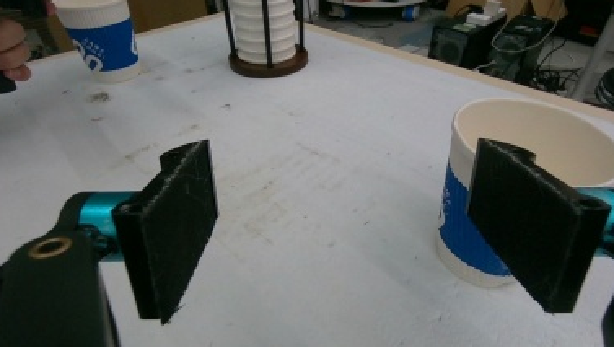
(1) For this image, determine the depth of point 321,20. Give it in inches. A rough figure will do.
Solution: 110 inches
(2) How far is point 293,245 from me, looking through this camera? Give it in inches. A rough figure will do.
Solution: 9 inches
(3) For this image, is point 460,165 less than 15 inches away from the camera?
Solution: yes
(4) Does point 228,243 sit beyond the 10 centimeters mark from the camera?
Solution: yes
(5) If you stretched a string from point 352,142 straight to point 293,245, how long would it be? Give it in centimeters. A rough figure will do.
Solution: 13 centimeters
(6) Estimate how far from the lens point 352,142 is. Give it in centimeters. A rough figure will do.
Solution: 33 centimeters
